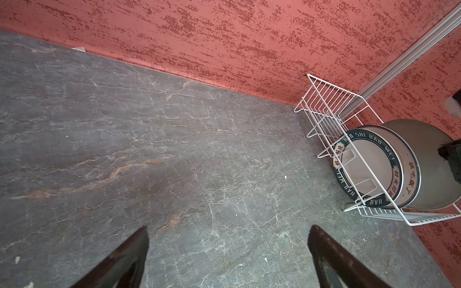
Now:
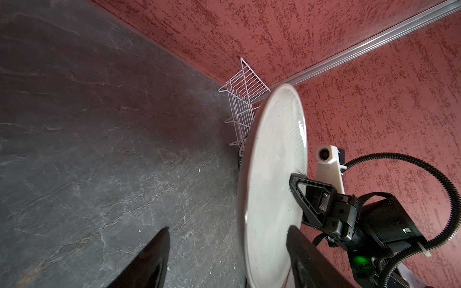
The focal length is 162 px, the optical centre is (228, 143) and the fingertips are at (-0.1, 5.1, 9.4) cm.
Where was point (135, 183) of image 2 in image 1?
[230, 178]
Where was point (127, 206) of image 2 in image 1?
[226, 193]
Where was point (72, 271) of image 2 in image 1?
[195, 227]
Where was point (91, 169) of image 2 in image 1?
[202, 165]
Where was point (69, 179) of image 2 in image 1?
[192, 169]
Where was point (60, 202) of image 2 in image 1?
[188, 181]
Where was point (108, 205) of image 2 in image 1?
[213, 189]
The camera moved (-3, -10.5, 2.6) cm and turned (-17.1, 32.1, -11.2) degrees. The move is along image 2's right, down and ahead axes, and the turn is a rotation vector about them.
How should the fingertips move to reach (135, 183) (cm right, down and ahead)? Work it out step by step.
In image 1: (230, 178)
Lens distortion: small
With the camera's turn undone = (230, 178) rotated by (17.1, -32.1, 11.2) degrees = (127, 119)
Shift in y = 119 − 183 = -64 px
Pixels from centre = 119 − 143 = -24 px
Depth = (focal length × move down − pixels from centre × move ahead) / shift = (162 × (-10.5) − (-24) × 2.6) / (-64) = (-1701 − (-62.4)) / (-64) = -1638.6 / (-64) = 25.6 cm
Right of the camera ≈ -14.7 cm
Down from the camera ≈ 6.0 cm
From the fingertips = (right, down, depth) − fingertips = (-14.7, 6.0, 25.6) − (-0.1, 5.1, 9.4) = (-14.6, 0.9, 16.2) cm
Between the fingers? no
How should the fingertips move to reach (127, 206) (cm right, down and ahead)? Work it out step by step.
In image 1: (226, 193)
Lens distortion: small
With the camera's turn undone = (226, 193) rotated by (17.1, -32.1, 11.2) degrees = (119, 135)
Shift in y = 135 − 206 = -71 px
Pixels from centre = 135 − 143 = -8 px
Depth = (focal length × move down − pixels from centre × move ahead) / shift = (162 × (-10.5) − (-8) × 2.6) / (-71) = (-1701 − (-20.8)) / (-71) = -1680.2 / (-71) = 23.7 cm
Right of the camera ≈ -14.8 cm
Down from the camera ≈ 8.7 cm
From the fingertips = (right, down, depth) − fingertips = (-14.8, 8.7, 23.7) − (-0.1, 5.1, 9.4) = (-14.7, 3.6, 14.3) cm
Between the fingers? no
